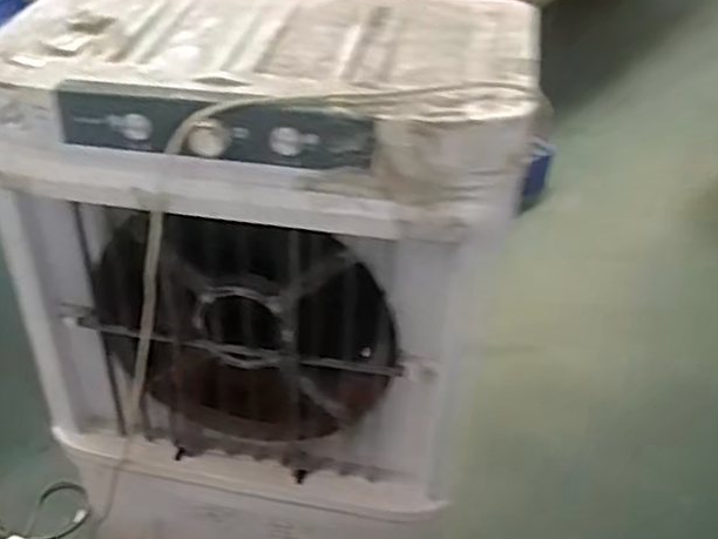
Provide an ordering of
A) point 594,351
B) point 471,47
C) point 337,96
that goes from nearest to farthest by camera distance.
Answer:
point 337,96 < point 471,47 < point 594,351

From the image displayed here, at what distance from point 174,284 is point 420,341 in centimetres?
35.0

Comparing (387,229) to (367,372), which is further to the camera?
(367,372)

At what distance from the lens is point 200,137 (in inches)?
34.98

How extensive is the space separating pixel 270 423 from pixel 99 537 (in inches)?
27.78

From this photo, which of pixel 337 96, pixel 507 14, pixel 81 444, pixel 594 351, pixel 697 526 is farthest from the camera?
pixel 594 351

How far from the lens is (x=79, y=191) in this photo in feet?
3.153

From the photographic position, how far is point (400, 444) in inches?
47.18

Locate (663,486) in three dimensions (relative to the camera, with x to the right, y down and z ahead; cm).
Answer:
(68.9, 50.0, 187.4)

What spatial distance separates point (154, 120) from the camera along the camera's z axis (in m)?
0.905

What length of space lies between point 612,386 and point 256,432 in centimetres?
110.8

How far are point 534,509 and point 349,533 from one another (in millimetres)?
886

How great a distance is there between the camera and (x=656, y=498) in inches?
73.91

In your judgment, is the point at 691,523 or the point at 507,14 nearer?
the point at 507,14

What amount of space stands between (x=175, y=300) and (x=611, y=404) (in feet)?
4.244

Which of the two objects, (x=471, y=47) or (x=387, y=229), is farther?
(x=471, y=47)

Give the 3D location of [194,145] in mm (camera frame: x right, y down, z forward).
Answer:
(-188, -140, 892)

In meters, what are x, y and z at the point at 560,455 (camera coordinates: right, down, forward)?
(0.508, 0.477, 2.069)

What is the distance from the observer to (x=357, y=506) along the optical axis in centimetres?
127.9

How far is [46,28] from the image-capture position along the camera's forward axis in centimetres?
102.3

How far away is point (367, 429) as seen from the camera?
120.1 cm

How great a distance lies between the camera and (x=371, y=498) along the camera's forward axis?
1.265 metres

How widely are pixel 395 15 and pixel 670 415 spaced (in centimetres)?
124.0
